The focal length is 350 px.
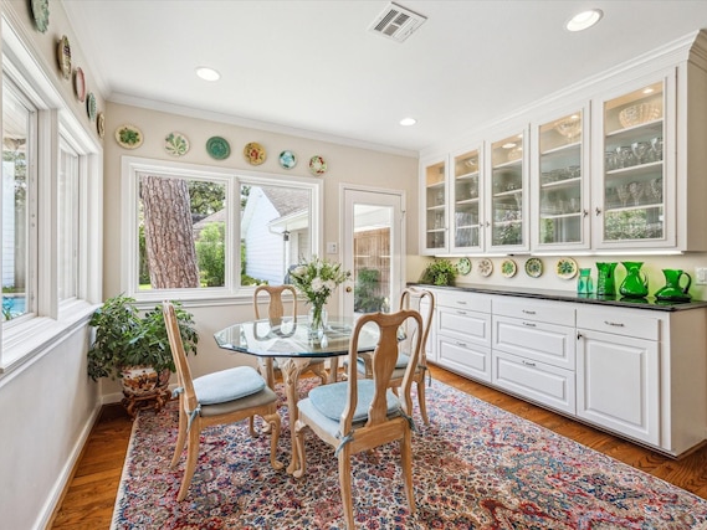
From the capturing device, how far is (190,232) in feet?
10.8

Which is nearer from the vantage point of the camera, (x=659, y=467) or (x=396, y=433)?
(x=396, y=433)

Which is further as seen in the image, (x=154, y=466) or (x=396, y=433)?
(x=154, y=466)

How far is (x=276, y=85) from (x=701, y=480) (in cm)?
369

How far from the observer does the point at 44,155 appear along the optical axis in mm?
1844

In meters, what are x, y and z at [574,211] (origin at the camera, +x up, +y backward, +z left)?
(0.43, -2.81, -1.78)

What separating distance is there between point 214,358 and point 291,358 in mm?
1778

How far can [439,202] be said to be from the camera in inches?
166

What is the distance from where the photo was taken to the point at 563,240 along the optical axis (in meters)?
2.88

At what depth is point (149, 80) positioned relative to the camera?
8.74 feet

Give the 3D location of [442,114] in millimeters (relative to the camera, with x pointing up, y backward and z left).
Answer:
(1416, -3294, -843)

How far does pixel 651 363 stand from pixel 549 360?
2.17ft

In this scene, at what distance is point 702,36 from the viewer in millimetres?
2110

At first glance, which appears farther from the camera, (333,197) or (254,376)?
(333,197)

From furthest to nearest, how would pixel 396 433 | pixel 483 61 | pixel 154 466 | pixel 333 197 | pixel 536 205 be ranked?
1. pixel 333 197
2. pixel 536 205
3. pixel 483 61
4. pixel 154 466
5. pixel 396 433

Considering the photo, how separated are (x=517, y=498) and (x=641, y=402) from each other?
1.12 metres

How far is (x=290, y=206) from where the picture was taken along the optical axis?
3794mm

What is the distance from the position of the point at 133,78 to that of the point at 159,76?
22 cm

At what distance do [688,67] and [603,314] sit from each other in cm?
162

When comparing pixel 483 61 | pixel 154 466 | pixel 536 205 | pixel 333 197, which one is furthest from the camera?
pixel 333 197

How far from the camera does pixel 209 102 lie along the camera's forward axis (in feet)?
10.0

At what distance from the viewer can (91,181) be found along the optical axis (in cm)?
271

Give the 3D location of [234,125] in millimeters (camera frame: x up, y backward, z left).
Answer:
(1346, -3379, 1152)
